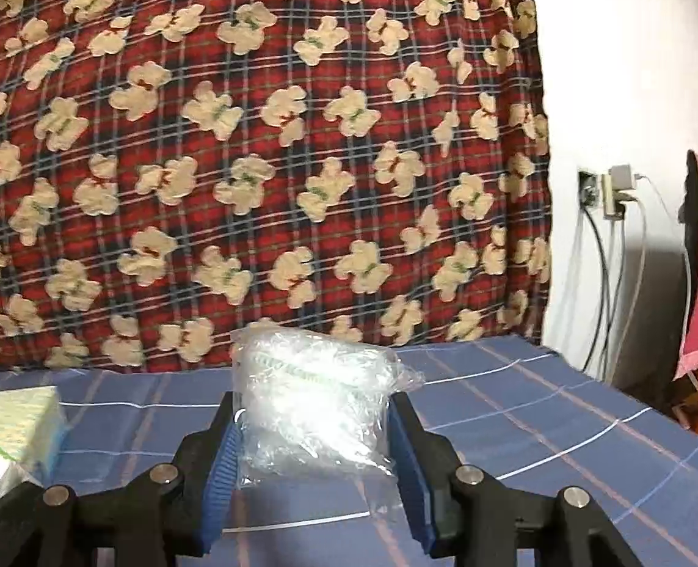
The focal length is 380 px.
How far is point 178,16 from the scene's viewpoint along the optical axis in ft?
1.150

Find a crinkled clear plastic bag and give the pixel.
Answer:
[316, 403]

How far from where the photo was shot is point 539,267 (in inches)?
22.18

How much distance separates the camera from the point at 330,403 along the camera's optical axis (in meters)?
0.109

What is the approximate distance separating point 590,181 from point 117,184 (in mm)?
813

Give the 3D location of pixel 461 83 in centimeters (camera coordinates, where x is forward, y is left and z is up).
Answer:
(50.5, -18.0, 31.0)

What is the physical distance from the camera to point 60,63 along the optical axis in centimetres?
31.5

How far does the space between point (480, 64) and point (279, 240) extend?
43.7cm

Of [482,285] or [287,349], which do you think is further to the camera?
[482,285]

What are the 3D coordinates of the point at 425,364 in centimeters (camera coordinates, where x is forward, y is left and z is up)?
(48.8, -10.3, -10.7)

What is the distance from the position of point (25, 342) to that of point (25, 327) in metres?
0.024

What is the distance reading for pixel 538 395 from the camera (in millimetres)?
385

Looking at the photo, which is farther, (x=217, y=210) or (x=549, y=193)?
(x=549, y=193)

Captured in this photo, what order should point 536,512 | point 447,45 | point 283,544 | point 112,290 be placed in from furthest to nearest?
1. point 447,45
2. point 112,290
3. point 283,544
4. point 536,512

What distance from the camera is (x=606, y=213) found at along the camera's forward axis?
65.1cm

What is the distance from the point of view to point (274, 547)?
0.186 m

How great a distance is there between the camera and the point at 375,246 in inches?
19.96

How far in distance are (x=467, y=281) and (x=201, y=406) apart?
16.17 inches
